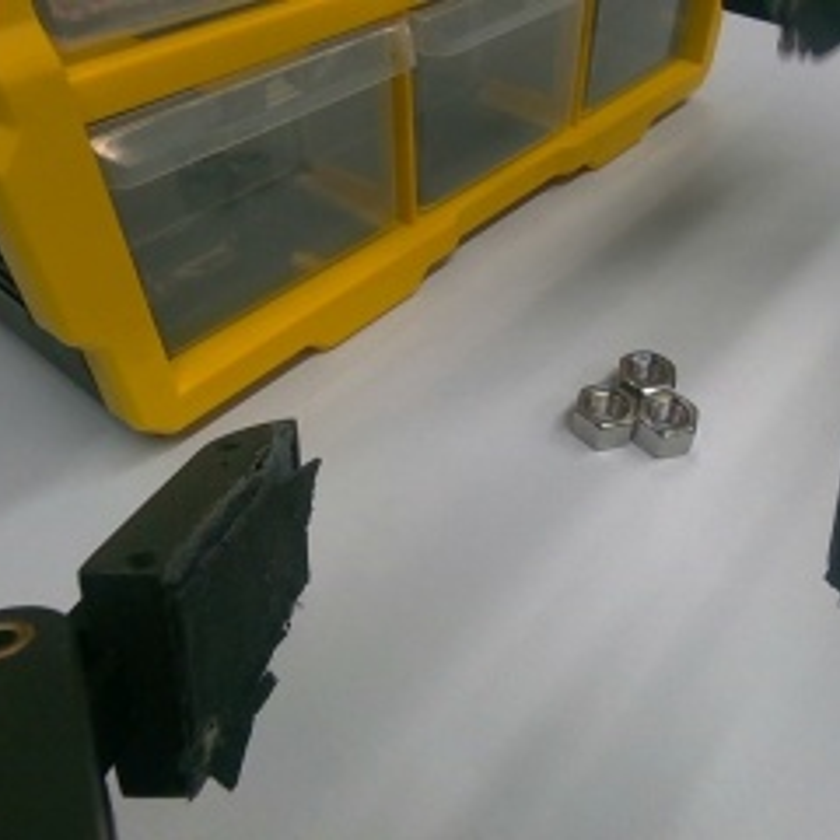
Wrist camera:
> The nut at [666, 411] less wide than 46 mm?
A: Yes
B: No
A
